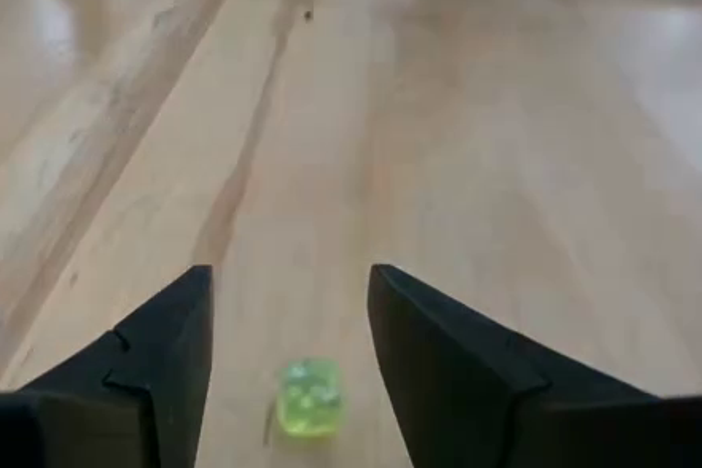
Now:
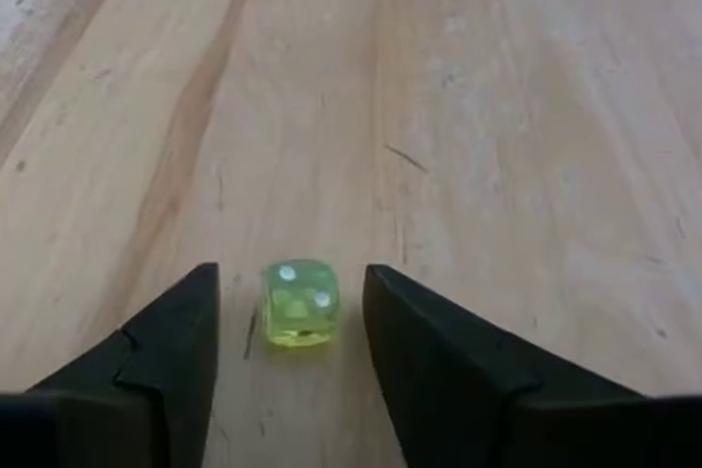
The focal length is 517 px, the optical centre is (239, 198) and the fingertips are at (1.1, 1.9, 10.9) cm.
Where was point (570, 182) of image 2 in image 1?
[532, 294]
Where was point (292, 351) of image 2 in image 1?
[304, 441]
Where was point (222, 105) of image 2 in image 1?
[240, 228]
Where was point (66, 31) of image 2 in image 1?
[110, 163]
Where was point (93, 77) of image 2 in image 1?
[133, 202]
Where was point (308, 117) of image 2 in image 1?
[312, 237]
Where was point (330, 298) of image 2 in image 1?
[336, 392]
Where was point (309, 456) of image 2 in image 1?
out of view
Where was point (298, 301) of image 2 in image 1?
[309, 395]
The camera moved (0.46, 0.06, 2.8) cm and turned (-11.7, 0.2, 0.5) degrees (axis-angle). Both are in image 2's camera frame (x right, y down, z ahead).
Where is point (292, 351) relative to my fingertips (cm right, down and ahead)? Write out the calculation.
Same point in image 1: (304, 441)
Lens distortion: small
Without the rotation = (304, 441) rotated by (11.7, -0.2, -0.5) degrees = (299, 321)
Shift in y = 321 - 351 = -30 px
Pixels from centre = 321 - 198 = 123 px
Depth = (focal length * move down - pixels from centre * move ahead) / shift = (517 * 0.06 - 123 * 2.8) / (-30) = (31.02 - 344.4) / (-30) = -313.38 / (-30) = 10.4 cm
Right of the camera = (x - centre x) * depth / focal length = (292 - 239) * 10.4 / 517 = 1.1 cm
Down from the camera = (y - centre y) * depth / focal length = (351 - 198) * 10.4 / 517 = 3.1 cm
Offset = (right, down, depth) - fingertips = (1.1, 3.1, 10.4) - (1.1, 1.9, 10.9) = (0.0, 1.2, -0.5) cm
Would closing now pinch that exact spot? yes
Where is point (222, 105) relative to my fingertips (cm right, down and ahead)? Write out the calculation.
Same point in image 1: (240, 228)
Lens distortion: small
Without the rotation = (240, 228) rotated by (11.7, -0.2, -0.5) degrees = (238, 122)
Shift in y = 122 - 105 = 17 px
Pixels from centre = 122 - 198 = -76 px
Depth = (focal length * move down - pixels from centre * move ahead) / shift = (517 * 0.06 - (-76) * 2.8) / 17 = (31.02 - (-212.8)) / 17 = 243.82 / 17 = 14.3 cm
Right of the camera = (x - centre x) * depth / focal length = (222 - 239) * 14.3 / 517 = -0.5 cm
Down from the camera = (y - centre y) * depth / focal length = (105 - 198) * 14.3 / 517 = -2.6 cm
Offset = (right, down, depth) - fingertips = (-0.5, -2.6, 14.3) - (1.1, 1.9, 10.9) = (-1.6, -4.5, 3.4) cm
Would closing now pinch that exact spot? no
